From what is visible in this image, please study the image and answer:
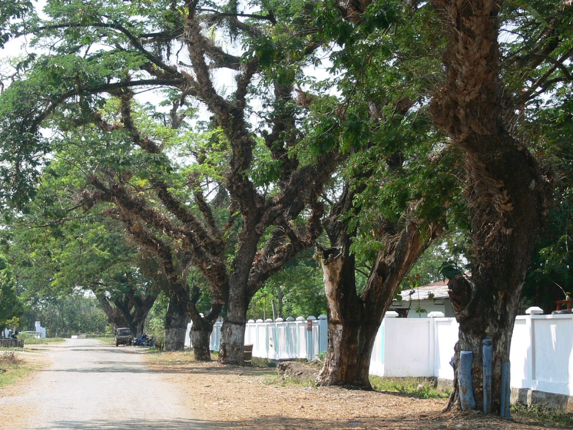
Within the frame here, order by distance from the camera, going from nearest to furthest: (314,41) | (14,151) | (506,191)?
1. (506,191)
2. (314,41)
3. (14,151)

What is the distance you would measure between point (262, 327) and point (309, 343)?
24.6 ft

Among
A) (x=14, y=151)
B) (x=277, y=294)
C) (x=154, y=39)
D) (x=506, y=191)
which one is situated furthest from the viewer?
(x=277, y=294)

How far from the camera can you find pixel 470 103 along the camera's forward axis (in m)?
8.24

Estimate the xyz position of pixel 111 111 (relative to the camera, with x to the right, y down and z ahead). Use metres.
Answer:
(-6.34, -3.75, 23.08)

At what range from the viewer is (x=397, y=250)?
12.9 m

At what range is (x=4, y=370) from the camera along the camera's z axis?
19.0 metres

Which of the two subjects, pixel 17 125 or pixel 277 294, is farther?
pixel 277 294

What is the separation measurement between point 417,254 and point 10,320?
35.5m

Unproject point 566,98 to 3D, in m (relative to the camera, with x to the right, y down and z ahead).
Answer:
(4.77, -1.99, 10.85)

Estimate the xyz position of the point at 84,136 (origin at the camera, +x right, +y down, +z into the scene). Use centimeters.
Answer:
(-609, -237, 1914)

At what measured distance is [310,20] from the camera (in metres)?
11.8

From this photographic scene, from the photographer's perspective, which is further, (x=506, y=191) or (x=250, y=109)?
(x=250, y=109)

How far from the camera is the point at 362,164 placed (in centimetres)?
1180

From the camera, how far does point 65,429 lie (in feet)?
26.5

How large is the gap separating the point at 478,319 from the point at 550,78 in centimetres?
491

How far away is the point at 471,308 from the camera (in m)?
9.20

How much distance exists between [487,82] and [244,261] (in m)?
14.7

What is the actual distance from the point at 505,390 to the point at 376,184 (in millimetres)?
4005

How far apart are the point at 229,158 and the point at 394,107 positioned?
36.2ft

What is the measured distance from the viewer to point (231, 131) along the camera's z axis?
63.7 ft

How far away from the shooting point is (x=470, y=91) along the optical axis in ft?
26.9

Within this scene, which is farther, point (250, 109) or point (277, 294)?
point (277, 294)
